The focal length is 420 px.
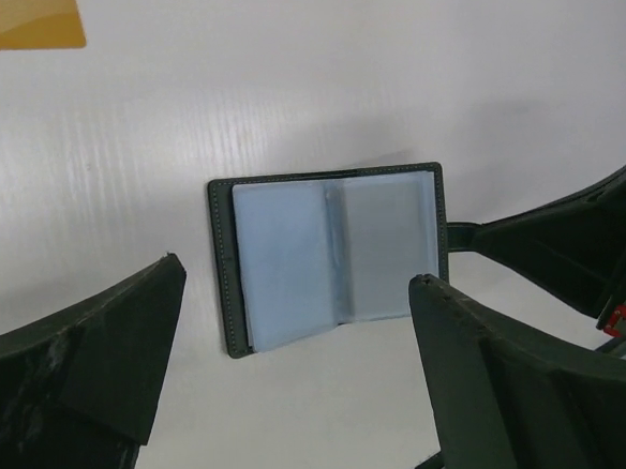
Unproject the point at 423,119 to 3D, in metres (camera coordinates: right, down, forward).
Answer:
(0.084, -0.087, 0.315)

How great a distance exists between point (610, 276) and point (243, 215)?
19.7 cm

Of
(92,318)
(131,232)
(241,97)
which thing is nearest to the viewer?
(92,318)

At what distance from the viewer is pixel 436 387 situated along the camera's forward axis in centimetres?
11.8

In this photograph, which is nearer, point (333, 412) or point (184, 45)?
point (184, 45)

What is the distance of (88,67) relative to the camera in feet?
0.658

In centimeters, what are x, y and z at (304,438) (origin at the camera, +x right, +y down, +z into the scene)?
(-0.5, 13.4, 27.4)

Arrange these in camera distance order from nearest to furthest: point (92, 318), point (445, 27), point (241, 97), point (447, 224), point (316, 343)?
1. point (92, 318)
2. point (241, 97)
3. point (316, 343)
4. point (447, 224)
5. point (445, 27)

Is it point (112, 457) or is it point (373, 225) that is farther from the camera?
point (373, 225)

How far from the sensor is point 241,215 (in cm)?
23.9

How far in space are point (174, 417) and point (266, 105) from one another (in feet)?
0.606

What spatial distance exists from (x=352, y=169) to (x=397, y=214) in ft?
0.142

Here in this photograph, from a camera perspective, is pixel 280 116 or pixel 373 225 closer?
pixel 280 116

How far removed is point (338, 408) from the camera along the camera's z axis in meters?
0.287

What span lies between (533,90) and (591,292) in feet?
0.767

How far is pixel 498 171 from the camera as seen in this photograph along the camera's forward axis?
364 mm

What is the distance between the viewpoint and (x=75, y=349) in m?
0.085

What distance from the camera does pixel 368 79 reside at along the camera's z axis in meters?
0.286

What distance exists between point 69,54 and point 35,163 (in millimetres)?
54

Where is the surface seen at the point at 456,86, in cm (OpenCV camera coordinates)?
(11.4, -11.8, 33.1)

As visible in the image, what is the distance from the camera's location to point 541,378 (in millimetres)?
65

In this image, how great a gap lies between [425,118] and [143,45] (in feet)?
0.657

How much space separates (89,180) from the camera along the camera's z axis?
0.666 feet
